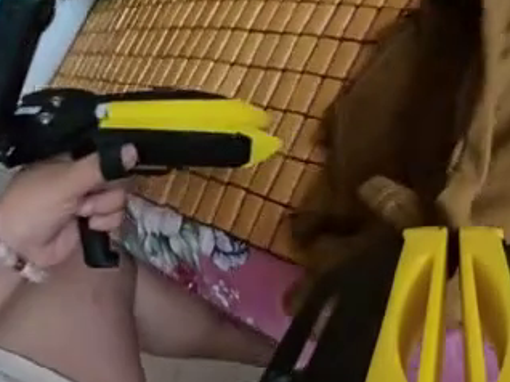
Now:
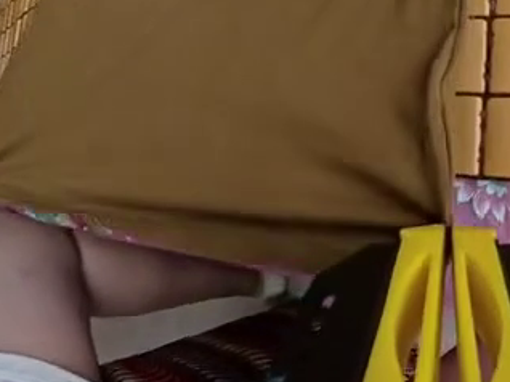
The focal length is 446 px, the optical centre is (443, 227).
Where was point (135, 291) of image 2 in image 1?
[180, 334]
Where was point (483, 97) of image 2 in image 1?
out of view
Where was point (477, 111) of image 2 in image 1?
out of view
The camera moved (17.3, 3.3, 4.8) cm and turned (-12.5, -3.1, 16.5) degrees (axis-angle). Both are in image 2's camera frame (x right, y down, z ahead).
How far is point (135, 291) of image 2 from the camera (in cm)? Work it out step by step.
In image 1: (180, 334)
Lens distortion: too large to triangulate
Depth by eye ~ 67.4 cm
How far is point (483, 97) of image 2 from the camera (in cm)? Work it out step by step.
In image 1: out of view, so can't triangulate
Depth by eye ~ 24.0 cm
